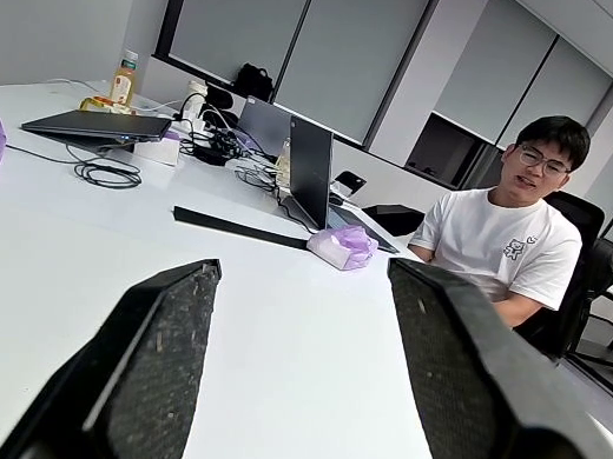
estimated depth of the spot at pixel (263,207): 33.6 in.
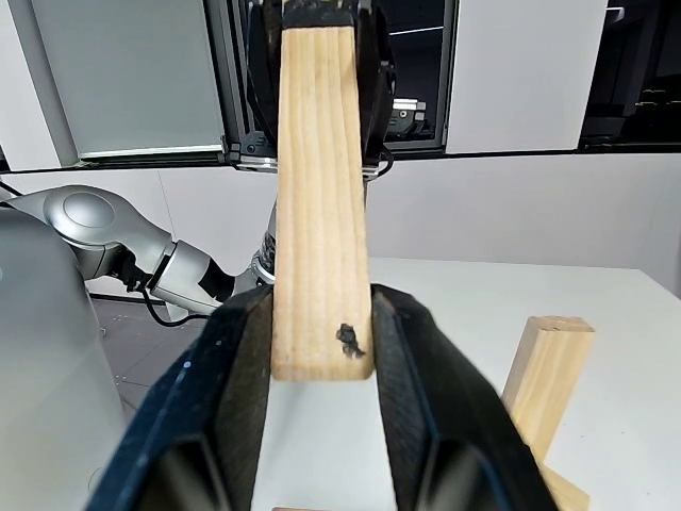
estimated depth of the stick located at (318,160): 4.5 in.
